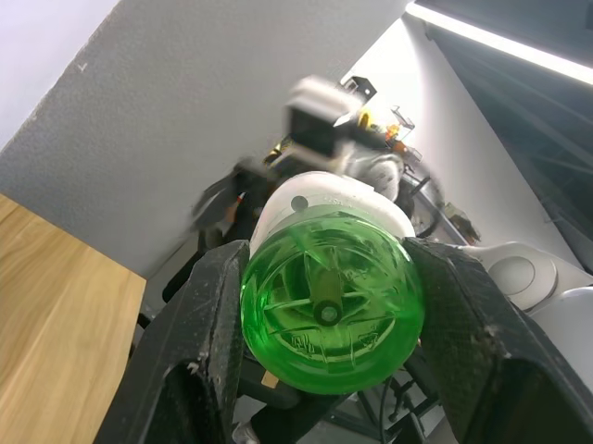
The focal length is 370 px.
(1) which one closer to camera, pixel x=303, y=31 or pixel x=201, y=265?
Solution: Pixel x=201, y=265.
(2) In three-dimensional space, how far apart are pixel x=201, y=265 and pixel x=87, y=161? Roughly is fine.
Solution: Approx. 30in.
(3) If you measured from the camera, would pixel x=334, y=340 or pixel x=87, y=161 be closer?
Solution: Pixel x=334, y=340.
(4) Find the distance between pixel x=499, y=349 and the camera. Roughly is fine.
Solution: Approx. 2in.
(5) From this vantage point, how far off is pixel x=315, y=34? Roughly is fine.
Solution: Approx. 29in.
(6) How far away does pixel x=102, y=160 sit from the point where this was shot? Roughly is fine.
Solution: Approx. 29in.
